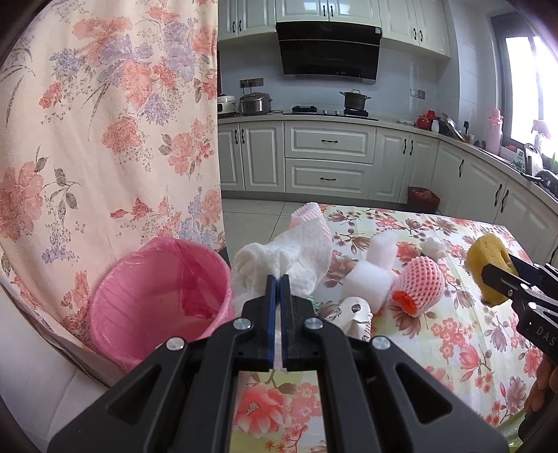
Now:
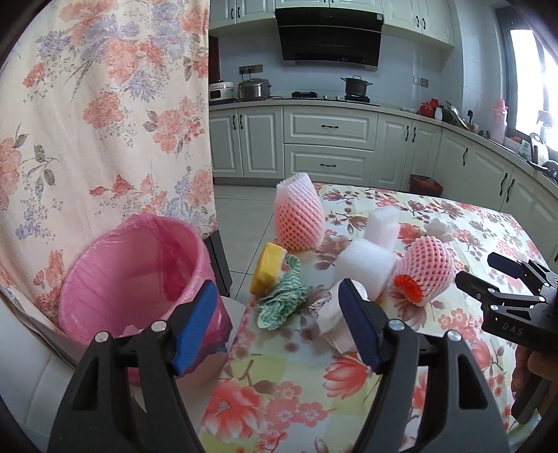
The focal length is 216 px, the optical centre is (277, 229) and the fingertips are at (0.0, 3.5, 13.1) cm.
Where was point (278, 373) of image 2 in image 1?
[297, 376]
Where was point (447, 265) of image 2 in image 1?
[438, 281]
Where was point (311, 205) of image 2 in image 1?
[321, 232]
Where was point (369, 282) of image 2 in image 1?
[371, 298]
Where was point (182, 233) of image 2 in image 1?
[204, 256]
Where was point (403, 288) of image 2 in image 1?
[401, 302]
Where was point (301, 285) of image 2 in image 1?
[314, 302]
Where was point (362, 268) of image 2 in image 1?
[365, 287]
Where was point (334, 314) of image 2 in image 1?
[344, 326]
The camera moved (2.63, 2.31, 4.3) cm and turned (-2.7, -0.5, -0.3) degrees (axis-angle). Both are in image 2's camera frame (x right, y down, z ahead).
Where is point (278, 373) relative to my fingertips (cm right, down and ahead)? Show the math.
Same point in image 1: (297, 376)
Lens distortion: too large to triangulate
Depth by eye ~ 19.4 cm
Right of the camera ~ 0.1 cm
Down from the camera ~ 15.5 cm
Offset = (right, down, depth) - fingertips = (0.1, 15.5, 19.4) - (0.0, 3.5, 13.1) = (0.1, 12.0, 6.3) cm
Would closing now pinch that exact spot? no
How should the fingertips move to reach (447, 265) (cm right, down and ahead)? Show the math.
Same point in image 1: (438, 281)
Lens distortion: too large to triangulate
Depth by eye ~ 21.3 cm
Right of the camera ~ 22.2 cm
Down from the camera ~ 4.6 cm
Offset = (right, down, depth) - fingertips = (22.2, 4.6, 21.3) - (0.0, 3.5, 13.1) = (22.2, 1.1, 8.2) cm
Would closing now pinch that exact spot? no
